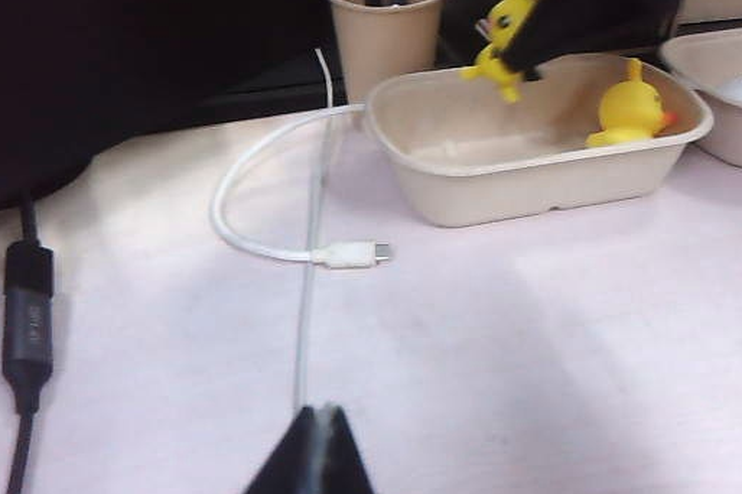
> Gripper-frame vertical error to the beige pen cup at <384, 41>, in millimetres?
In the gripper's own frame, the vertical correction needed to align with the beige pen cup at <384, 41> is 45 millimetres down.
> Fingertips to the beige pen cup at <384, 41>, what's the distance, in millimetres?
317 millimetres from the fingertips.
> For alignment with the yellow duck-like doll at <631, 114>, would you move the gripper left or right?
Right.
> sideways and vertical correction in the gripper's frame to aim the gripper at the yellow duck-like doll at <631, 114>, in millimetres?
Move the gripper 143 millimetres to the right and 75 millimetres down.
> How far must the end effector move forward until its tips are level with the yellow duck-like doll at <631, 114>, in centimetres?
About 27.5 centimetres along the axis.
